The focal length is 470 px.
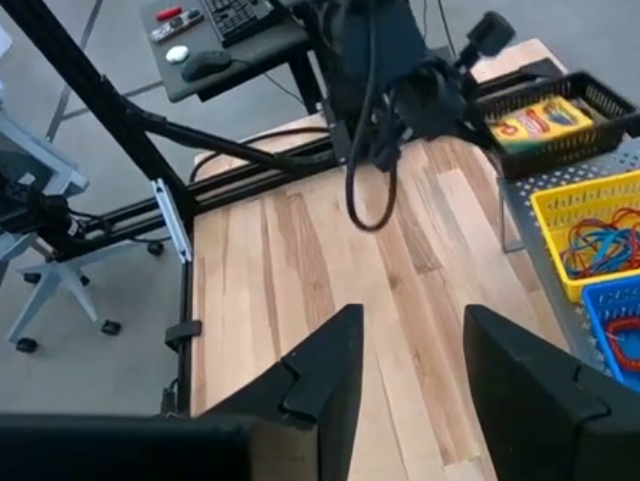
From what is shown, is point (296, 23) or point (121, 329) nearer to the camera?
point (296, 23)

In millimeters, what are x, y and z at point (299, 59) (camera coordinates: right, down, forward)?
(-46, -446, 1169)

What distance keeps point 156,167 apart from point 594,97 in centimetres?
68.6

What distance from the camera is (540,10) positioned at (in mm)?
2515

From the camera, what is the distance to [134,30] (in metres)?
3.854

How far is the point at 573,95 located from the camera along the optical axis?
1.701ft

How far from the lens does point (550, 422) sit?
0.062 meters

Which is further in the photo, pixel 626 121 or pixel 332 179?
pixel 332 179

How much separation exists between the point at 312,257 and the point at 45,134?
10.314 feet

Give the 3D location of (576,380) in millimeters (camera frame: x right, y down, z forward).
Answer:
(38, 21, 64)

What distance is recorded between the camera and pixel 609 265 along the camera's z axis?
427 millimetres

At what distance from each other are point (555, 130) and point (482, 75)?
487 millimetres

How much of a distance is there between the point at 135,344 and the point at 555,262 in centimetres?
181.4

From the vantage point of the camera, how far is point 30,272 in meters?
2.167

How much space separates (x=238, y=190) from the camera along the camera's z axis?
0.922 m

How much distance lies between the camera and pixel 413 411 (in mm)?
574

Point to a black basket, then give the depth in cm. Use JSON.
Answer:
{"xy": [555, 118], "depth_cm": 49.2}

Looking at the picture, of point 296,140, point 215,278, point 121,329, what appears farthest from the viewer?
point 121,329
